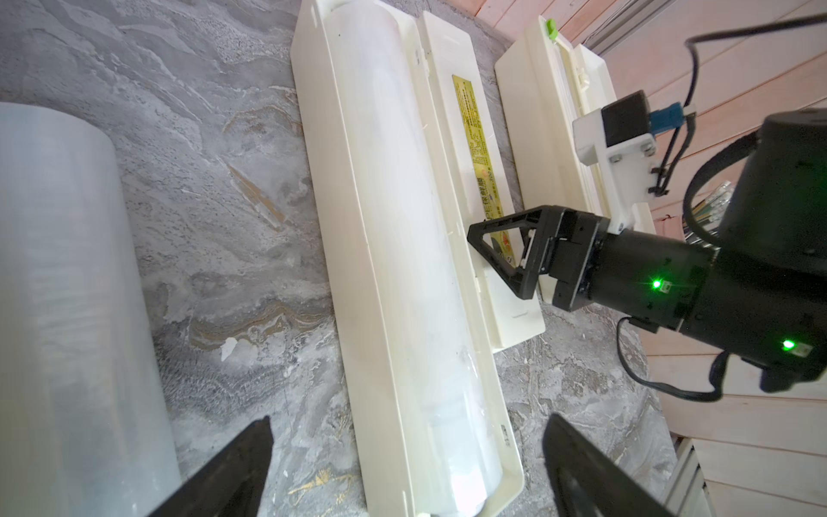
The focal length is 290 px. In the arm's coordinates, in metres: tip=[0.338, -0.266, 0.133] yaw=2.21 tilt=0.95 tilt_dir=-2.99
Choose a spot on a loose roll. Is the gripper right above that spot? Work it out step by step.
Loose roll: pixel (67, 291)
Going straight down, the gripper lands at: (305, 401)
Gap right in the picture ≈ -0.108 m
Gap up in the picture ≈ 0.044 m
Picture right, in the arm's axes = (cos(yaw), sin(yaw)) = (cos(2.21), sin(2.21)) = (-0.597, 0.803)
Picture up, in the arm's axes = (-sin(yaw), cos(yaw)) = (-0.803, -0.597)
Move = gap right * picture right + gap up * picture up = -0.108 * (-0.597, 0.803) + 0.044 * (-0.803, -0.597) = (0.029, -0.113) m
New position = tip + move = (0.338, -0.266) + (0.029, -0.113) = (0.367, -0.379) m
Distance to move = sqrt(0.029^2 + (-0.113)^2) = 0.117 m
Lined up (within 0.02 m)? 0.117 >= 0.02, so no
